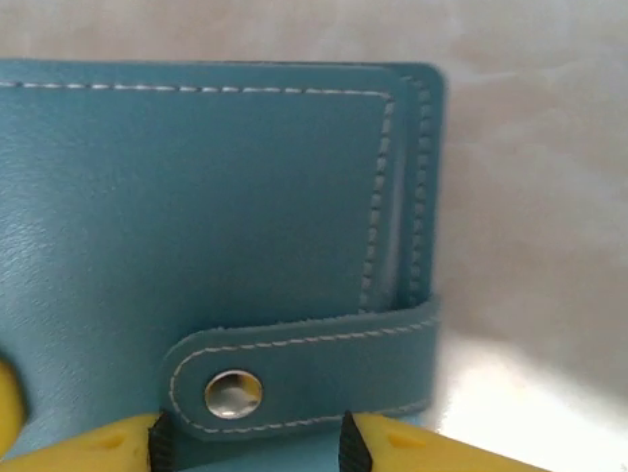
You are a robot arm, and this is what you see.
Were the photo reflected across its vertical midline, where would the wallet end up, left or right?
right
If this photo were rotated 180 degrees, would the wallet end up left of centre?
no
